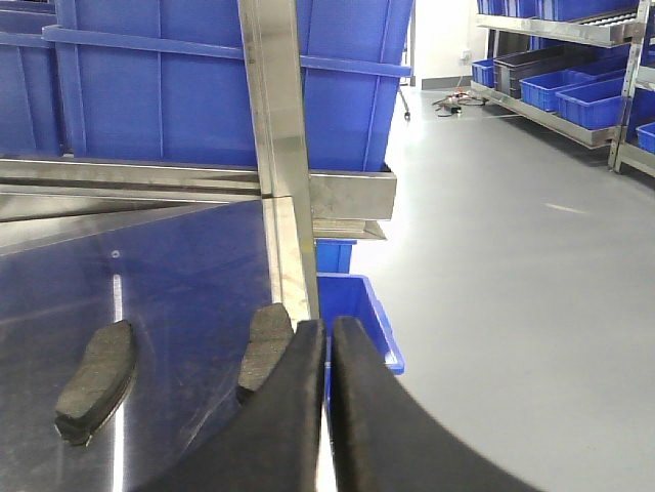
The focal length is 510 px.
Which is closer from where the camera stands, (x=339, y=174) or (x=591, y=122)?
(x=339, y=174)

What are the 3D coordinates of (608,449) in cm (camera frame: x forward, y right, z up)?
(124.3, 69.0, -53.5)

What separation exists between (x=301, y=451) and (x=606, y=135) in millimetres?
3276

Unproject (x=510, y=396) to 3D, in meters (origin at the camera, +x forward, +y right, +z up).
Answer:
(1.421, 0.514, -0.462)

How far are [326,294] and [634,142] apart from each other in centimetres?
240.8

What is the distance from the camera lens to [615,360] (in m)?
1.52

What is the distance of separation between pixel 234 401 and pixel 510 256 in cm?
195.1

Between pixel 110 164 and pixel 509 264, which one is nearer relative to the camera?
pixel 110 164

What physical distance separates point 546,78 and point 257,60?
337.1 centimetres

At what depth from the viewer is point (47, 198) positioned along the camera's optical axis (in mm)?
632

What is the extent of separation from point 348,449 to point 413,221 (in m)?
2.40

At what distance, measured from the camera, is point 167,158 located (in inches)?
28.41

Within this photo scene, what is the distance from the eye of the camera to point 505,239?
223.8cm

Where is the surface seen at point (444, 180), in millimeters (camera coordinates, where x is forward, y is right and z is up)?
(2903, 680, 288)

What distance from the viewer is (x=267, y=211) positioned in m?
0.61

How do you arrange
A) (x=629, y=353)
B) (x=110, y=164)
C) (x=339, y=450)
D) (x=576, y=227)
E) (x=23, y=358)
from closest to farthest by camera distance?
(x=339, y=450) < (x=23, y=358) < (x=110, y=164) < (x=629, y=353) < (x=576, y=227)

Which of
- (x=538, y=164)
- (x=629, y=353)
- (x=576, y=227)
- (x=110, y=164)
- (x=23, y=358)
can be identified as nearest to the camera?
(x=23, y=358)

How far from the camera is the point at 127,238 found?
1.845ft

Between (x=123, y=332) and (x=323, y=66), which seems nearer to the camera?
(x=123, y=332)

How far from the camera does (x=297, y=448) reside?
2.64 inches

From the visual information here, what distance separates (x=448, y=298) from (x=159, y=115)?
140.8cm

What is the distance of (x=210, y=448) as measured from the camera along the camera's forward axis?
68 mm

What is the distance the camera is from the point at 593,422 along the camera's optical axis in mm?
1320
